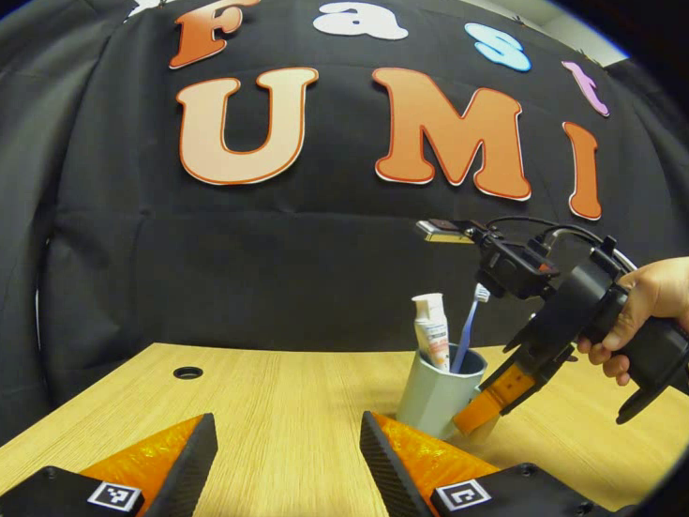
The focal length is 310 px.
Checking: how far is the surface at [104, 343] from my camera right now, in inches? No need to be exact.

about 19in

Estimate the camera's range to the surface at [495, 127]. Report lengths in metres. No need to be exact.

about 0.61m

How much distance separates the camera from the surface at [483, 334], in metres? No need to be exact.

about 0.70m

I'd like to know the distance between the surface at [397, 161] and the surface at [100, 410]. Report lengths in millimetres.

about 750mm

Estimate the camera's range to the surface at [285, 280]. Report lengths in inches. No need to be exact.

about 24in

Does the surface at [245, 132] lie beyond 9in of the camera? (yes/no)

yes

